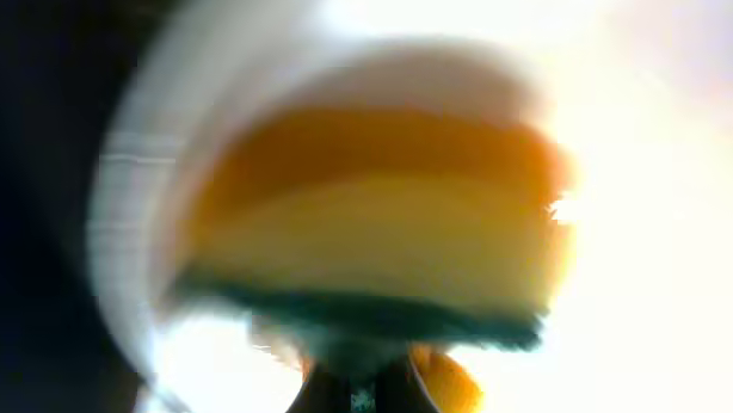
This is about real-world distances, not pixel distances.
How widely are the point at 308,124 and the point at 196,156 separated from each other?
0.03 meters

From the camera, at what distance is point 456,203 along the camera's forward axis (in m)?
0.08

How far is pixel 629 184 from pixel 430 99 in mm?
49

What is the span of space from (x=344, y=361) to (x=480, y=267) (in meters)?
0.04

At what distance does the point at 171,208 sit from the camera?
0.284ft

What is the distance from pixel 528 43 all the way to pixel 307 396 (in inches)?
2.83

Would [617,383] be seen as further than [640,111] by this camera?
Yes

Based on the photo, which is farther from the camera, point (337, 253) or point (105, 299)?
point (105, 299)

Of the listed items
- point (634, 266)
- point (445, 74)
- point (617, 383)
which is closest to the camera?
point (445, 74)

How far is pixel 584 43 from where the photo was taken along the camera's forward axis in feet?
0.23

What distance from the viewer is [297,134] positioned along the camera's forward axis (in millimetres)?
75

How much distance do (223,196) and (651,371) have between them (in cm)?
12.7

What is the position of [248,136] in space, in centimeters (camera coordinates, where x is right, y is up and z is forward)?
(-2.3, 1.4, 7.7)

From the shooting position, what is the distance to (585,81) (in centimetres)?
7.3

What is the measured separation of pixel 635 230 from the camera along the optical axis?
0.291 feet

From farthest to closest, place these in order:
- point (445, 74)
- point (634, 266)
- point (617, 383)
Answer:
point (617, 383)
point (634, 266)
point (445, 74)

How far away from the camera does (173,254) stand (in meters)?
0.09

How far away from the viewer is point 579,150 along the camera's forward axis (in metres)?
0.08

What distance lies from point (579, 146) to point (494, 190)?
0.066 ft

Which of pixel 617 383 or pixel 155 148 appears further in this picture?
pixel 617 383

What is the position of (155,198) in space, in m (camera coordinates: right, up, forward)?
(-0.047, 0.002, 0.086)

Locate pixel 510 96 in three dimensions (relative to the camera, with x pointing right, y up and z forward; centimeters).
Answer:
(2.8, 2.1, 7.4)

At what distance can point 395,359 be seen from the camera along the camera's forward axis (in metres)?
0.07
